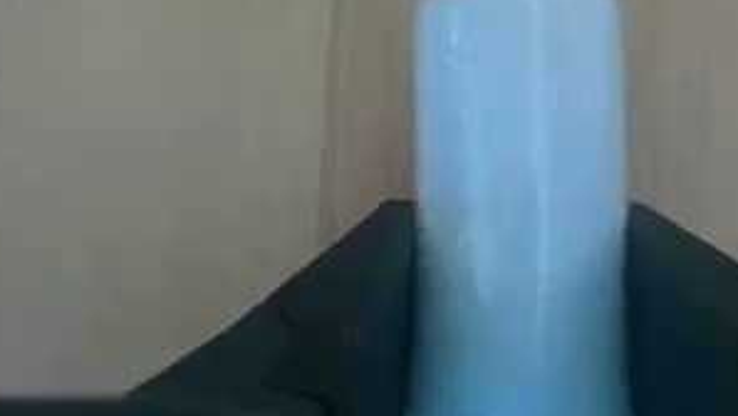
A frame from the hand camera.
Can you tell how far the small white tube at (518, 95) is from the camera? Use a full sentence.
In camera coordinates, the small white tube at (518, 95) has a depth of 9.4 cm.

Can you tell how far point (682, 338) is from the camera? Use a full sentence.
In camera coordinates, point (682, 338) has a depth of 8.1 cm.

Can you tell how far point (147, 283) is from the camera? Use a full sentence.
In camera coordinates, point (147, 283) has a depth of 10.7 cm.

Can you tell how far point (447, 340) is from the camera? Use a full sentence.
In camera coordinates, point (447, 340) has a depth of 9.5 cm.

